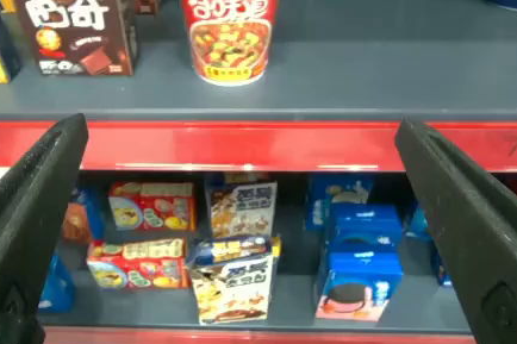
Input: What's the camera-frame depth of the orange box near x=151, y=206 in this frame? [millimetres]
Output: 660
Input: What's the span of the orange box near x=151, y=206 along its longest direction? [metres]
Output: 0.142
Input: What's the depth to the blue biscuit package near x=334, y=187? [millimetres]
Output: 622
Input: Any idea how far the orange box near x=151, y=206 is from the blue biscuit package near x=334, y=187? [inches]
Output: 11.7
